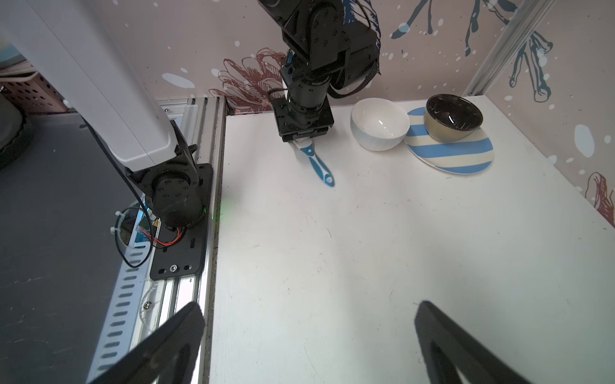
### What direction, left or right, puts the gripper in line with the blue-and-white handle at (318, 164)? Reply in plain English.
Pretty sure it's right.

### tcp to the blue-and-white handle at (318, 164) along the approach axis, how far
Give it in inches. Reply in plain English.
Roughly 13.8 inches.

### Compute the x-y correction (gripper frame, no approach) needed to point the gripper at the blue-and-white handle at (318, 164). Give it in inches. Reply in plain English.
Shift 0.6 inches right and 2.5 inches down.

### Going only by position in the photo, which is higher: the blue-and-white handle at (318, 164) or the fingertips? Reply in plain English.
In the photo, the blue-and-white handle at (318, 164) appears higher than the fingertips.

